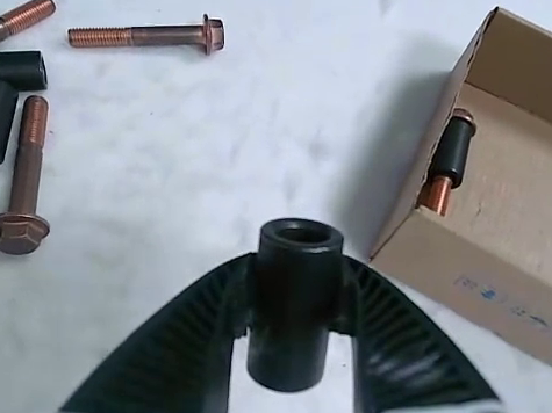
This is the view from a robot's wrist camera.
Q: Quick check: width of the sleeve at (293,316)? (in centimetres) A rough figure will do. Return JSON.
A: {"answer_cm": 2}
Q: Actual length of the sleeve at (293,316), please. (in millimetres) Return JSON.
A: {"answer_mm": 41}
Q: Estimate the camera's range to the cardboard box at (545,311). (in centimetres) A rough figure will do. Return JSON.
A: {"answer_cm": 19}
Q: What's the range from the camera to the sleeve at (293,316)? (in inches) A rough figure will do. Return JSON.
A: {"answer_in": 5}
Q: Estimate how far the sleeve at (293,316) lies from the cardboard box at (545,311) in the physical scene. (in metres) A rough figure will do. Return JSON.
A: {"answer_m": 0.11}
